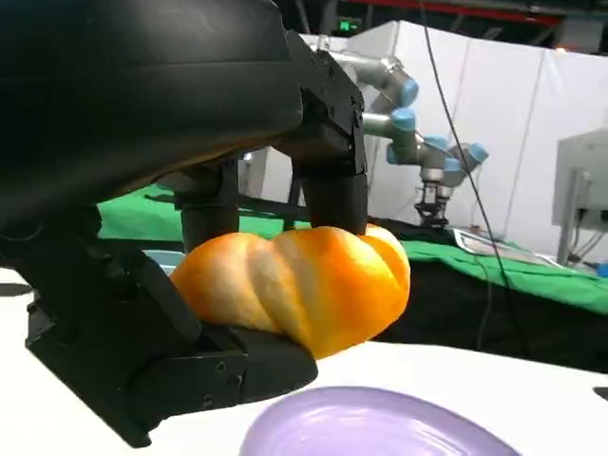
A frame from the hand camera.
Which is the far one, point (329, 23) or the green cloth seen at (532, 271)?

Point (329, 23) is deeper.

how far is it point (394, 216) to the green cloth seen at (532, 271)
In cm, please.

About 125.7 cm apart.

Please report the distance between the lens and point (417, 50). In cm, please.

Point (417, 50) sits about 190.4 cm away.

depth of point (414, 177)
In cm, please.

Maybe 200.5 cm.

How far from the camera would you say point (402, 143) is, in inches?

46.5 in, roughly.

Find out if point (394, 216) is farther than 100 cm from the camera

yes

